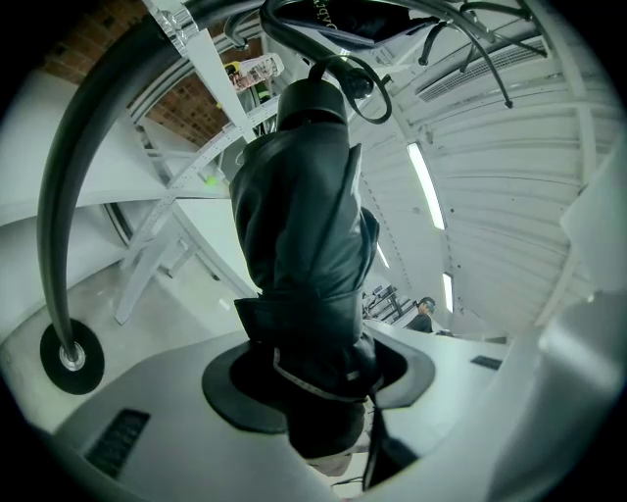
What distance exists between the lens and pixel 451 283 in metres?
2.103

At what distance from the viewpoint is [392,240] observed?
4.310 metres

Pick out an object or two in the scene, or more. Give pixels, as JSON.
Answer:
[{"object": "umbrella", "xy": [300, 235]}, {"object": "broad dark curved bar", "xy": [57, 206]}]

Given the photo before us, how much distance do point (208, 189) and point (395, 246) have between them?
4.801 metres

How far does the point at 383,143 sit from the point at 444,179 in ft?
3.970

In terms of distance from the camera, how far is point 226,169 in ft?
4.346

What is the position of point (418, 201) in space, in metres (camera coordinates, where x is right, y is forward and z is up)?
(1.881, 2.320, 0.893)

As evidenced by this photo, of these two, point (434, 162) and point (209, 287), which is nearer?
point (209, 287)

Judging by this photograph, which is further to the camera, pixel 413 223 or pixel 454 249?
pixel 413 223

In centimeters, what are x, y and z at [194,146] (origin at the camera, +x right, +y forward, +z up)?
(-104.7, 90.8, 89.8)

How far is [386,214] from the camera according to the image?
12.098 ft

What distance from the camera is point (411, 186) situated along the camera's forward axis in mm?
2247

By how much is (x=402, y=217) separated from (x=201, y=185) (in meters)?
3.608

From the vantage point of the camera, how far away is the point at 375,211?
399.1 centimetres

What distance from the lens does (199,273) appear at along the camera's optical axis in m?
1.089

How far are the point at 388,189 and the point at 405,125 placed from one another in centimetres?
161.8

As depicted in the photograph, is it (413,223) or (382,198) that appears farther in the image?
(382,198)

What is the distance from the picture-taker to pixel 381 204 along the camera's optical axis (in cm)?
358.7
